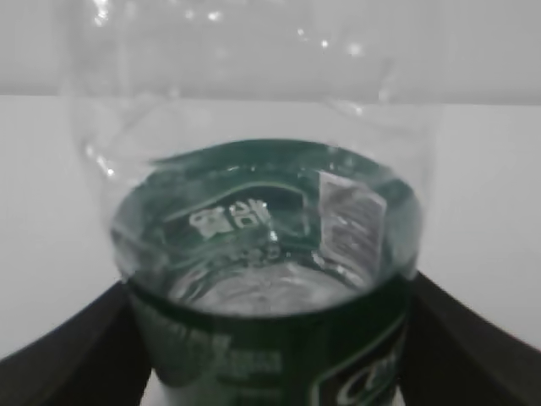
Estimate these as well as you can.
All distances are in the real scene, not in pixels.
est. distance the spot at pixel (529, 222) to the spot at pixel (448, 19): 15.5cm
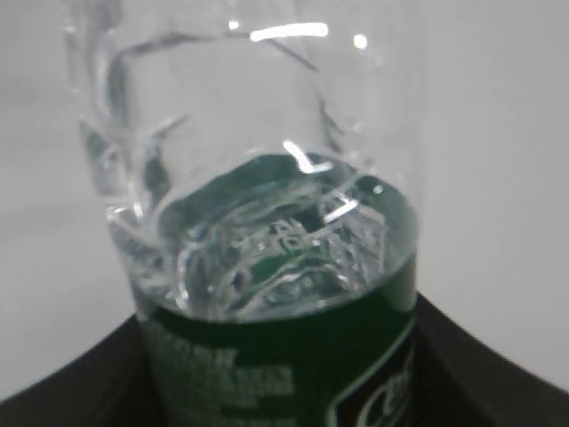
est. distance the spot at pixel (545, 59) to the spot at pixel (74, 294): 36.4cm
